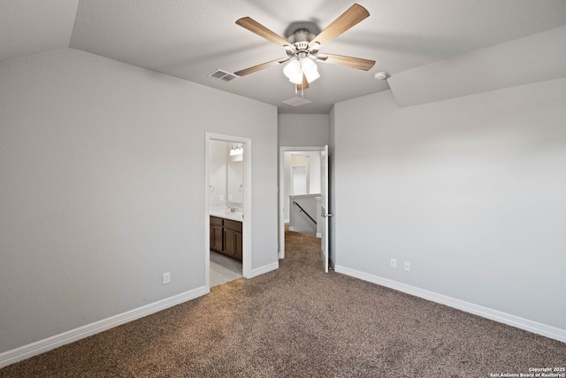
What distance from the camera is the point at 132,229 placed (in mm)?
2598

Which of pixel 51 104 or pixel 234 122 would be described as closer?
pixel 51 104

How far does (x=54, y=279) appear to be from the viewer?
7.07 feet

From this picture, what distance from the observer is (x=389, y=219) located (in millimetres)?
3432

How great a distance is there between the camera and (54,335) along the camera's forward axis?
2154mm

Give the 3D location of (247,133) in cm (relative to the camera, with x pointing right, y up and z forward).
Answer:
(-53, 82, 365)

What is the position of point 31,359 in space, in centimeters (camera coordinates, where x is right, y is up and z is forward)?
(-204, -139, 200)

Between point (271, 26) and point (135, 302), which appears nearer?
point (271, 26)

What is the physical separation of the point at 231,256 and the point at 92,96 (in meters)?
3.09

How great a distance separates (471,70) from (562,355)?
8.70ft

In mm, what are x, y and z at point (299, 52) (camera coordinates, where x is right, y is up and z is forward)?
(127, 1060, 1921)

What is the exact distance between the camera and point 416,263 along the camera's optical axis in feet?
10.5

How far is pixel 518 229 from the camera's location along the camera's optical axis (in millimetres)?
2502

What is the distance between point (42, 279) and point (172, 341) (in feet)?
4.00

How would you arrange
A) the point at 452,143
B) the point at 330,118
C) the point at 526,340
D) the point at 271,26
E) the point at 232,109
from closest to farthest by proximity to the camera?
the point at 271,26 < the point at 526,340 < the point at 452,143 < the point at 232,109 < the point at 330,118

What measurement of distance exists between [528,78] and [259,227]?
11.5 ft

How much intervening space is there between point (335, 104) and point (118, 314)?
3906 millimetres

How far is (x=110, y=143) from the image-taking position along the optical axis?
2453 millimetres

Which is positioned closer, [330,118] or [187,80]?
[187,80]

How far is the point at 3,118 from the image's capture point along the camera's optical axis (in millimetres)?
1923

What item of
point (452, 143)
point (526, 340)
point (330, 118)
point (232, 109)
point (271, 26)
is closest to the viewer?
point (271, 26)

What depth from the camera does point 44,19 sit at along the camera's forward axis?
1.67 m

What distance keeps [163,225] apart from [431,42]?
10.6 ft
